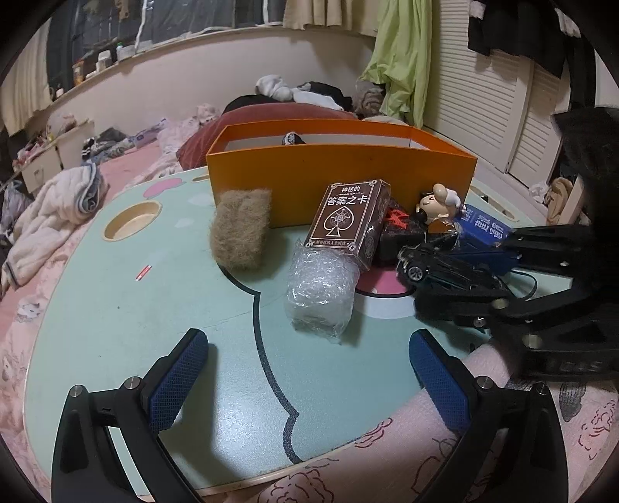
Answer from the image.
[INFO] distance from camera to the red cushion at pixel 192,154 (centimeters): 34.6
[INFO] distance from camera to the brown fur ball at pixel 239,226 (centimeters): 13.7
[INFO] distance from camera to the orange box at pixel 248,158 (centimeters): 14.6
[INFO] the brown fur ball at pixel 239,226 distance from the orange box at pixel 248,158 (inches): 2.0
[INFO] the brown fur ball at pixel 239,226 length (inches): 2.0
